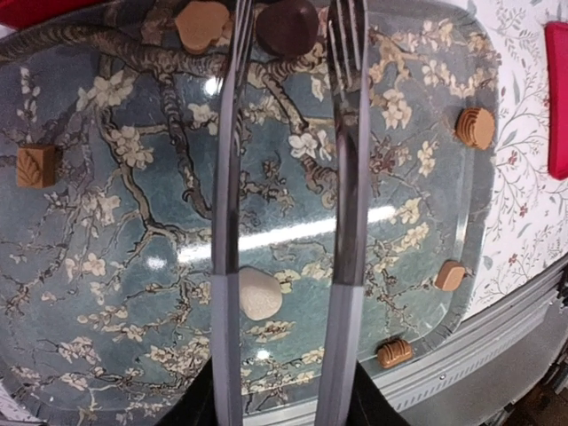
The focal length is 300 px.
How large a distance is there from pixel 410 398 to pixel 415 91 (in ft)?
1.196

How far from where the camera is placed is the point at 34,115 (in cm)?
12.4

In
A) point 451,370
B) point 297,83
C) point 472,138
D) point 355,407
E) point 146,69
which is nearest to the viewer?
point 355,407

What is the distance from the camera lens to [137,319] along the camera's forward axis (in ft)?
0.588

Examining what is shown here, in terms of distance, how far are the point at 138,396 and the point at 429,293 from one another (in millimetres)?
274

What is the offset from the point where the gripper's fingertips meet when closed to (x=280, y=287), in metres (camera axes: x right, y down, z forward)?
(-0.001, -0.001, 0.097)

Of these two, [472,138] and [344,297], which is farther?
[472,138]

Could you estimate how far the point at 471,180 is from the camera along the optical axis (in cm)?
21.6

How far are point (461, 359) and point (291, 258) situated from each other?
0.317 m

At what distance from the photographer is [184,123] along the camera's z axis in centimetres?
14.9

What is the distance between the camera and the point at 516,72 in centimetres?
20.0

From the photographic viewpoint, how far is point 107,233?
15.6cm

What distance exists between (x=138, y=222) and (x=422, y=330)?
272mm

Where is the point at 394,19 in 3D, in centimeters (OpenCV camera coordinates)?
(7.2, -12.1, 15.8)

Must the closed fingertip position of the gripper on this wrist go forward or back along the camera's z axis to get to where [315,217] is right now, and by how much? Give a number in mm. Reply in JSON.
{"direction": "forward", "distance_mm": 93}

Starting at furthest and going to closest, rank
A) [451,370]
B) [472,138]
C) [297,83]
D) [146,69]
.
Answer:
1. [451,370]
2. [472,138]
3. [297,83]
4. [146,69]

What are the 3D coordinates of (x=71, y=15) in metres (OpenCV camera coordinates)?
(-0.105, -0.097, 0.105)

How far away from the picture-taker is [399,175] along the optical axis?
194mm

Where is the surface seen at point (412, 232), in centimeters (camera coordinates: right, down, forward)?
(9.8, 1.8, 21.3)

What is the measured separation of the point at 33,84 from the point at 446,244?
0.316m

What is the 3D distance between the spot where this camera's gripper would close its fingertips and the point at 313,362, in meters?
0.165

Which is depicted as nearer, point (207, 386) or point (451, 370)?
point (207, 386)

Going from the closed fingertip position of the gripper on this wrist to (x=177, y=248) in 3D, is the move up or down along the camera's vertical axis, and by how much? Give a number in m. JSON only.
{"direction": "up", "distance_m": 0.029}

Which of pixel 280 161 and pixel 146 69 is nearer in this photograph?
pixel 146 69

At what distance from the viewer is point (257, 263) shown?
18.6 cm

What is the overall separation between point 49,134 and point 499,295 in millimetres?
459

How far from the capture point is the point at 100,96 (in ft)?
0.436
